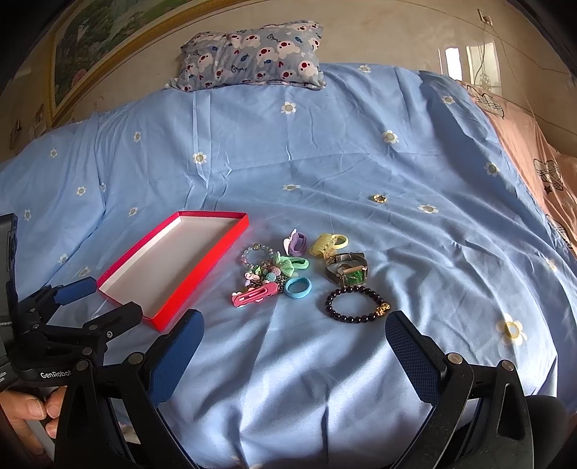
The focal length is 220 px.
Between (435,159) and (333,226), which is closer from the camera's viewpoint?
(333,226)

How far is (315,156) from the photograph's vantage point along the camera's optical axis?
596mm

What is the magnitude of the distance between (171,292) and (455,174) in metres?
0.713

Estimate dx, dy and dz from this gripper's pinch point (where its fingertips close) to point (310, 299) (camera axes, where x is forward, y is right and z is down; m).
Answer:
(0.129, 0.019, 0.025)

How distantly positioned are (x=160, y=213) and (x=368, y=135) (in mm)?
673

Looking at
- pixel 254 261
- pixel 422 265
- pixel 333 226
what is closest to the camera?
pixel 422 265

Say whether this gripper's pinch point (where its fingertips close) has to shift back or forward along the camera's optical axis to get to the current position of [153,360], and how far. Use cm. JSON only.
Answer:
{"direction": "back", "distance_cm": 6.7}

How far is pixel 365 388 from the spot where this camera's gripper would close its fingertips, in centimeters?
10.6

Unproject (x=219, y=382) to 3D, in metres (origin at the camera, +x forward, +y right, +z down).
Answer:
(0.172, -0.069, 0.127)

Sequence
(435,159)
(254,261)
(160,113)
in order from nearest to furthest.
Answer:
(254,261) < (435,159) < (160,113)

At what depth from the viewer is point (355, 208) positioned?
1.346 ft

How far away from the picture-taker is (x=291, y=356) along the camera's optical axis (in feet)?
0.622

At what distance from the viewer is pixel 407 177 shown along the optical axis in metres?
0.513

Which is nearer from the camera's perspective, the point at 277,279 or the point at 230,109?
the point at 277,279

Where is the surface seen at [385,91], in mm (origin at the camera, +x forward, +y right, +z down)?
(546, 301, -507)

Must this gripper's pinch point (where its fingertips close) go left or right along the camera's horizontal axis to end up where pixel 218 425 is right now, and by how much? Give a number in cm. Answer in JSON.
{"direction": "left", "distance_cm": 6.6}

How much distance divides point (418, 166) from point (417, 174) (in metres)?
0.026

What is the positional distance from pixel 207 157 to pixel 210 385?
64.6cm

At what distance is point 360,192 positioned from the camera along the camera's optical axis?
0.487 metres

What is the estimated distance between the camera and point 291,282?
28.8cm

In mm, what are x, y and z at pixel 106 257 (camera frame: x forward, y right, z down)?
(450, -517, 26)

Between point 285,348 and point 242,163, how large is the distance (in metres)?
0.579

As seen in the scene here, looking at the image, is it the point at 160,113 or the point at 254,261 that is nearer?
the point at 254,261

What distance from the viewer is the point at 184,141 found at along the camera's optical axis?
60.8 cm

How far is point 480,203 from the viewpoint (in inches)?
15.52

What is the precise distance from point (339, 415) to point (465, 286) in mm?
208

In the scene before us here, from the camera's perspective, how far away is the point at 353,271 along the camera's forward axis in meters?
0.264
